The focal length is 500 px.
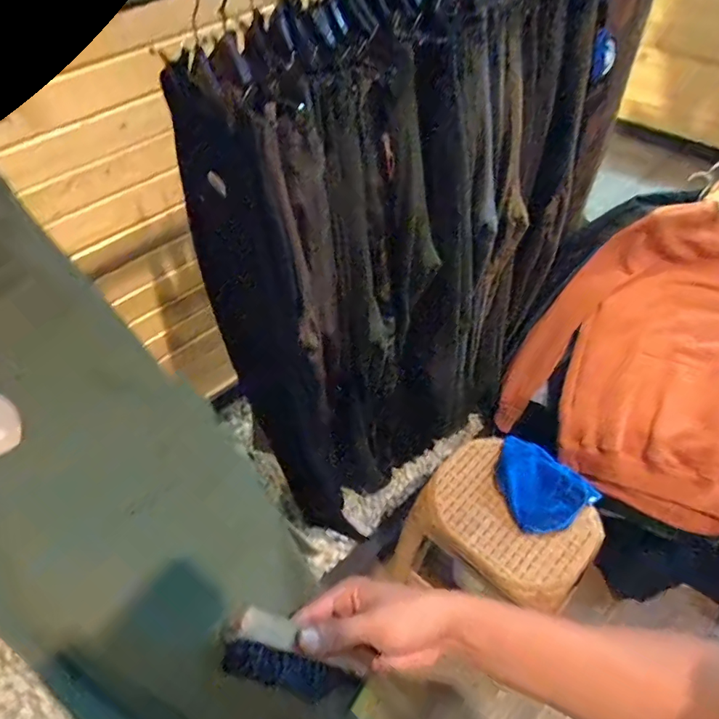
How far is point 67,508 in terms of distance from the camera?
0.520m

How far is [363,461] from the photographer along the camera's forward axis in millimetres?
1086

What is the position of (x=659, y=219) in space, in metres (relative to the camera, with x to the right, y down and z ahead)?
(0.623, -0.291, 1.034)

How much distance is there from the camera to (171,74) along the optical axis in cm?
61.7

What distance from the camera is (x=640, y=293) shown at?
1051mm

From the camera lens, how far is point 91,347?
526 mm

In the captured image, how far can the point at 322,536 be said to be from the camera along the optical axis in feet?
4.230

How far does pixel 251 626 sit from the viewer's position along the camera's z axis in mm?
366

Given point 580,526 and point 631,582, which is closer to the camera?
point 580,526

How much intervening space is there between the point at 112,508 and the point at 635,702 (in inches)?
20.11

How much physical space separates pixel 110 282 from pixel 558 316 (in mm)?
1077

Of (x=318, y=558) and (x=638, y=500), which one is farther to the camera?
(x=318, y=558)

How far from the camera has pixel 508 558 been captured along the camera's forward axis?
90.3 centimetres

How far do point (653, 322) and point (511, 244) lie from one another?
0.350m

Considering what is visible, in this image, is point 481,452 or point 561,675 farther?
point 481,452

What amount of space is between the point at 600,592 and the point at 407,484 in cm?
57.6

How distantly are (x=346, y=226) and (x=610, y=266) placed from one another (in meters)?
0.731

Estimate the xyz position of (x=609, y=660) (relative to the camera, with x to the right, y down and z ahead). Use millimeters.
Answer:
(193, 232, 383)

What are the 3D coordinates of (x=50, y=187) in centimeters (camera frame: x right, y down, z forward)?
(-56.9, -31.7, 91.5)

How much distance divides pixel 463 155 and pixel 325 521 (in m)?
0.927

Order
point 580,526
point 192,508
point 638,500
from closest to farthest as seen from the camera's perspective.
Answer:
point 192,508 < point 580,526 < point 638,500

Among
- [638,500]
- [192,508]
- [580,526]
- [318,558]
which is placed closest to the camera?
[192,508]

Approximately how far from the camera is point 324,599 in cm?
43.3
